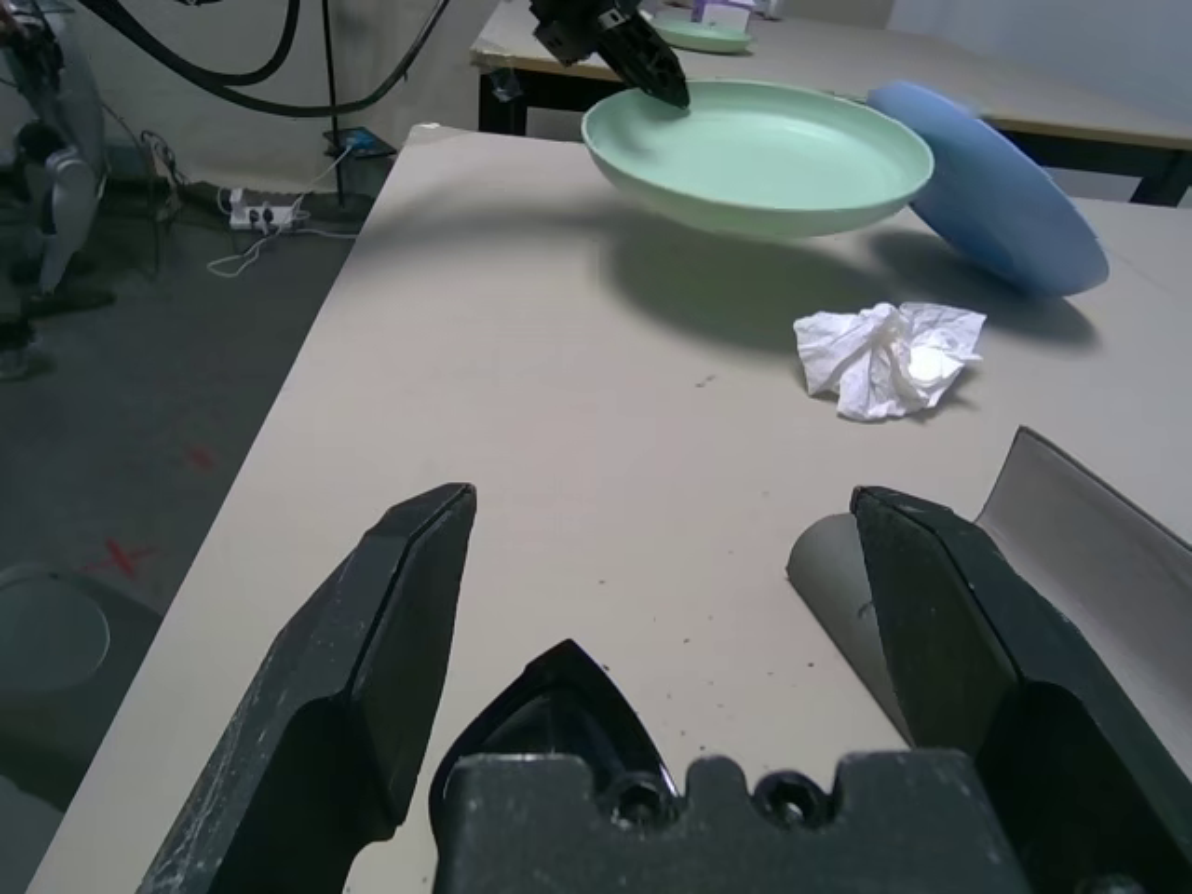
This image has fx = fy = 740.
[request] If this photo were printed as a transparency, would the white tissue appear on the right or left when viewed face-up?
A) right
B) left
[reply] A
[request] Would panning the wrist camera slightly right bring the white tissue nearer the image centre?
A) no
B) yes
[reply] B
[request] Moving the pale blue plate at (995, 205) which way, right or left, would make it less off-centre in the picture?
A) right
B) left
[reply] B
